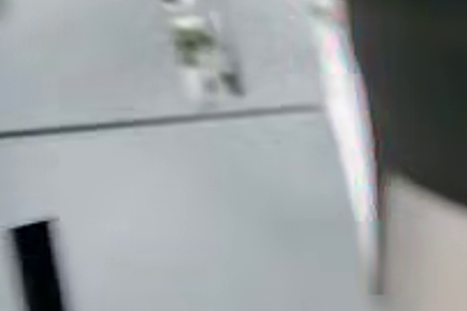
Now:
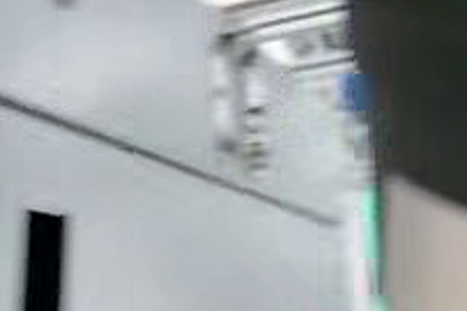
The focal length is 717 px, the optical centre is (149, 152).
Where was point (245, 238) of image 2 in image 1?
[228, 161]
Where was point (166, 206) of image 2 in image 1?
[143, 165]
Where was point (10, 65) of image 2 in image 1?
out of view
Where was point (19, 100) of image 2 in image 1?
out of view
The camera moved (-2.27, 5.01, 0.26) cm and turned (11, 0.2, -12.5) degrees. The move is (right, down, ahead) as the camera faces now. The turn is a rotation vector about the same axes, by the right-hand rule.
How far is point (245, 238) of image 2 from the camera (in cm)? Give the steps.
Same point in image 1: (228, 161)
Lens distortion: small
Without the rotation = (228, 161) rotated by (-11, -0.2, 12.5) degrees = (208, 317)
Disparity in y = 317 − 238 = 79 px
Pixels from centre = 317 − 152 = 165 px
Depth = (focal length × move down − pixels from centre × move ahead) ÷ disparity = (717 × 5.01 − 165 × 0.26) ÷ 79 = (3592.17 − 42.9) ÷ 79 = 3549.27 ÷ 79 = 44.9 cm
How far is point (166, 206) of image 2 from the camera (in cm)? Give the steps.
Same point in image 1: (143, 165)
Lens distortion: small
Without the rotation = (143, 165) rotated by (-11, -0.2, 12.5) degrees = (122, 302)
Disparity in y = 302 − 206 = 96 px
Pixels from centre = 302 − 152 = 150 px
Depth = (focal length × move down − pixels from centre × move ahead) ÷ disparity = (717 × 5.01 − 150 × 0.26) ÷ 96 = (3592.17 − 39) ÷ 96 = 3553.17 ÷ 96 = 37.0 cm
